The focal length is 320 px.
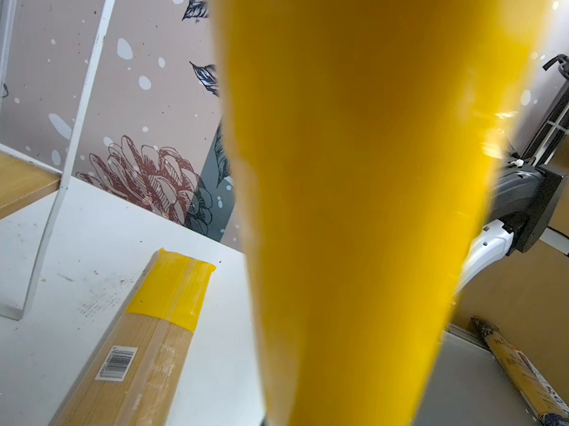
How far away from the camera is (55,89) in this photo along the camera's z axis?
2.177ft

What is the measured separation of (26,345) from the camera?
35.6 centimetres

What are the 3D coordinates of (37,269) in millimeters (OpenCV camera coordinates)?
(-247, 52, 358)

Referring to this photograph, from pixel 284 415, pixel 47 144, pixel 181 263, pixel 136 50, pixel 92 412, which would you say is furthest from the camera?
pixel 47 144

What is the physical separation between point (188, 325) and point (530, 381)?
0.70 metres

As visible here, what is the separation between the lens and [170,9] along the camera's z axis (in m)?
0.58

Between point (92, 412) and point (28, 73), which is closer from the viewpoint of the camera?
point (92, 412)

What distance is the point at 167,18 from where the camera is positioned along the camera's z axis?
0.59 m

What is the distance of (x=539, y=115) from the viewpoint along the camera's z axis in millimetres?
566

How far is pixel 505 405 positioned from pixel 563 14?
68.9 cm

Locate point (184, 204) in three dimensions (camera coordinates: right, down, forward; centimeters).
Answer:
(-21.1, -2.0, 71.8)

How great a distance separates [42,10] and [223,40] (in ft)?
2.42

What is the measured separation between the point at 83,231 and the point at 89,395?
0.907 feet

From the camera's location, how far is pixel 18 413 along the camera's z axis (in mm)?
307

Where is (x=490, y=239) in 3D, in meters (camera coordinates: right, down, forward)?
(0.262, 0.032, 0.374)

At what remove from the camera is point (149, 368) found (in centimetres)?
35.4

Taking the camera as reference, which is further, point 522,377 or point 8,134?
point 8,134

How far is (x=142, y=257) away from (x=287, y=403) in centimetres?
51.2

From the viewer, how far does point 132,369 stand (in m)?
0.35

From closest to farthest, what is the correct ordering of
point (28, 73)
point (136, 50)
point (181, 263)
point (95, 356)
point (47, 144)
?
1. point (95, 356)
2. point (181, 263)
3. point (136, 50)
4. point (28, 73)
5. point (47, 144)

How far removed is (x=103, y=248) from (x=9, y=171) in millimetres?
233

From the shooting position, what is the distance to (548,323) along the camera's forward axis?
746mm

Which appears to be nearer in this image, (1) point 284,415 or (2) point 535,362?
(1) point 284,415
